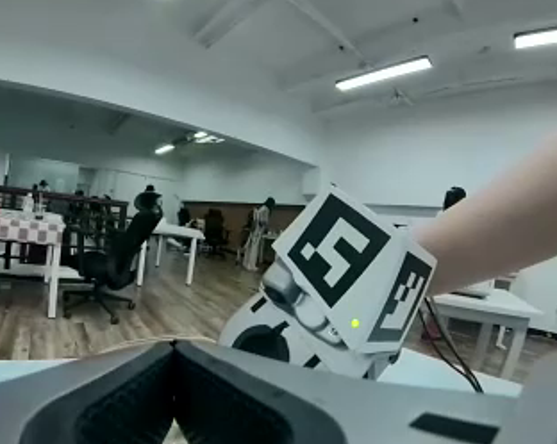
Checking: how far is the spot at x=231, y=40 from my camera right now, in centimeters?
328.3 cm

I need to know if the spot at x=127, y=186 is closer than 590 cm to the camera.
Yes

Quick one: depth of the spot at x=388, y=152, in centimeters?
451.9 cm

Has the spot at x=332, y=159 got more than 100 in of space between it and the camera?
Yes

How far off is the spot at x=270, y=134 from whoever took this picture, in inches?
166.5 in

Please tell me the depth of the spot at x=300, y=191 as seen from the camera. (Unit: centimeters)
541.0 cm

